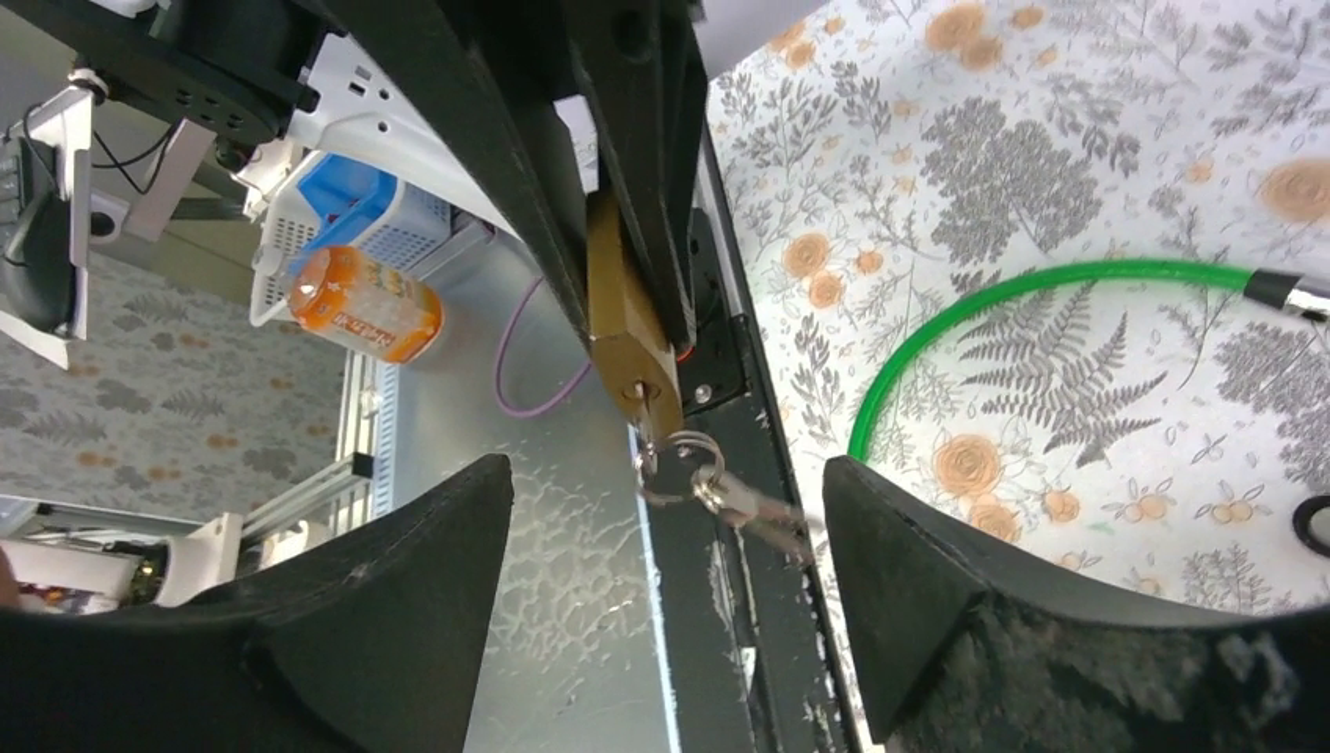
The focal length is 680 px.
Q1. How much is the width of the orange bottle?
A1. Around 10.2 cm across.

